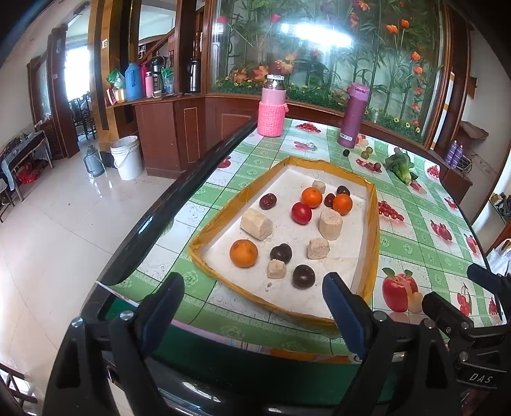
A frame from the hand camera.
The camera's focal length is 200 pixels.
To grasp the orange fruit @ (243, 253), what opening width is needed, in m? I'd say 0.032 m.
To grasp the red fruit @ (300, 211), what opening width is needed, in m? I'd say 0.031 m.
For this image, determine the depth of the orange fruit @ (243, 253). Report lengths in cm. It's roughly 20.9 cm from the lens.
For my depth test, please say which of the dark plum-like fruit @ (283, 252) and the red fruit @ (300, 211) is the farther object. The red fruit is the farther one.
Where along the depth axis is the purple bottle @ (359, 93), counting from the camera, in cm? Estimated at 42.9 cm.
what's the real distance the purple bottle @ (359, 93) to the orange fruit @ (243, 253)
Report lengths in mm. ~572 mm
